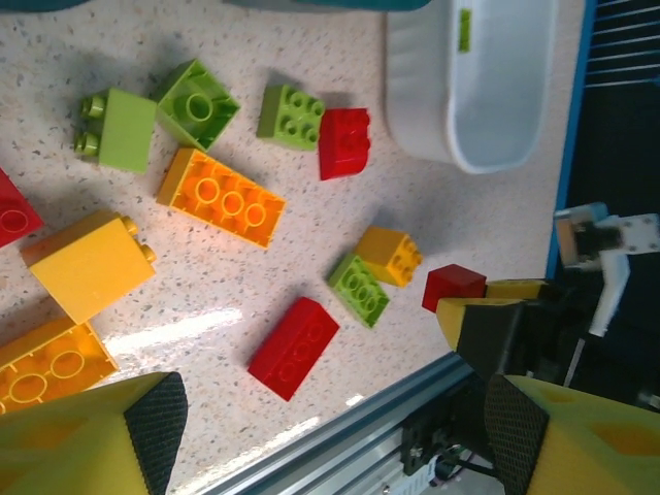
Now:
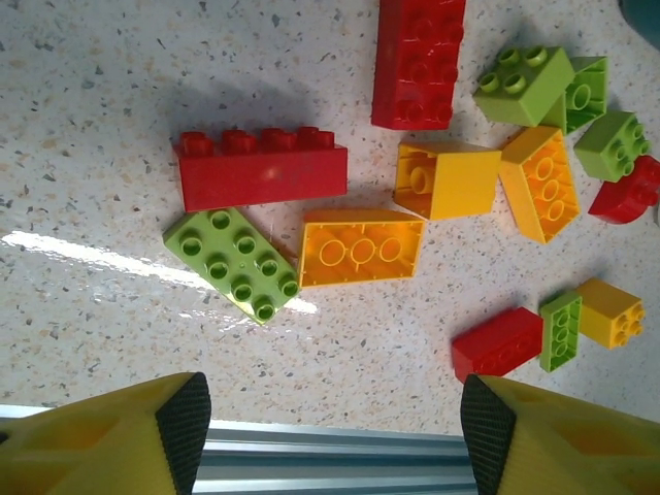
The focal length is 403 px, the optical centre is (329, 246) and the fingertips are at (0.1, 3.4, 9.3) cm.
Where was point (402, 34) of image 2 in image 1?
out of view
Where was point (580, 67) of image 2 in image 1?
[173, 81]
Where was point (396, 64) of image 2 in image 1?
out of view
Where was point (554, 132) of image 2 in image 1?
[191, 154]
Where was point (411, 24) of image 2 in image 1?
out of view
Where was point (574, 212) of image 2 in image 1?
[281, 203]
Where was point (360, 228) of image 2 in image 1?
[10, 369]
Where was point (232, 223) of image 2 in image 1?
out of view
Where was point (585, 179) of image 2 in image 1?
[293, 155]
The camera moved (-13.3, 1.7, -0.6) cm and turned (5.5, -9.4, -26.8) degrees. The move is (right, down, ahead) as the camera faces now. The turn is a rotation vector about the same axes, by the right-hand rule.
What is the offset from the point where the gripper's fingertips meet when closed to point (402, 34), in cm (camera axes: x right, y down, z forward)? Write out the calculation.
Match in image 1: out of view, so can't triangulate
Estimated depth ~ 16.3 cm
Right of the camera = (x - centre x) * depth / focal length = (402 - 329) * 16.3 / 403 = 3.0 cm
Down from the camera = (y - centre y) * depth / focal length = (34 - 246) * 16.3 / 403 = -8.6 cm
Offset = (right, down, depth) - fingertips = (3.0, -8.6, 16.3) - (0.1, 3.4, 9.3) = (2.9, -12.0, 7.0) cm
Would closing now pinch that exact spot? no
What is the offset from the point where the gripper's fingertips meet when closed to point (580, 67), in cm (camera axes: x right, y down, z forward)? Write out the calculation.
Match in image 1: (173, 81)
Lens distortion: small
Without the rotation = (173, 81) rotated by (-5.5, 9.4, 26.8) degrees = (322, 94)
Parallax in x = 322 - 580 = -258 px
Pixels from centre = 322 - 329 = -7 px
Depth = (focal length * move right - pixels from centre * move ahead) / parallax = (403 * (-13.3) - (-7) * (-0.6)) / (-258) = (-5359.9 - 4.2) / (-258) = -5364.1 / (-258) = 20.8 cm
Right of the camera ~ 13.1 cm
Down from the camera ~ -9.4 cm
Offset = (right, down, depth) - fingertips = (13.1, -9.4, 20.8) - (0.1, 3.4, 9.3) = (13.0, -12.8, 11.5) cm
Would closing now pinch that exact spot? no
